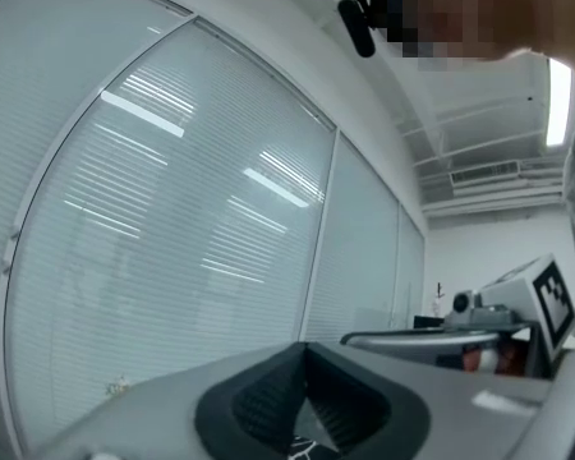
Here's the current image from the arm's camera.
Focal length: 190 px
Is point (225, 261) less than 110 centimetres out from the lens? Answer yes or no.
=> Yes
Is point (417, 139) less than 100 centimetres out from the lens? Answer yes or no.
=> No
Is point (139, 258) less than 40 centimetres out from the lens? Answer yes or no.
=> No
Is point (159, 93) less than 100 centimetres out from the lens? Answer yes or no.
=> Yes
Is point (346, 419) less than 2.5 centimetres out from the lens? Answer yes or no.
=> No
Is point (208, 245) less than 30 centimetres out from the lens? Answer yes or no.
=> No
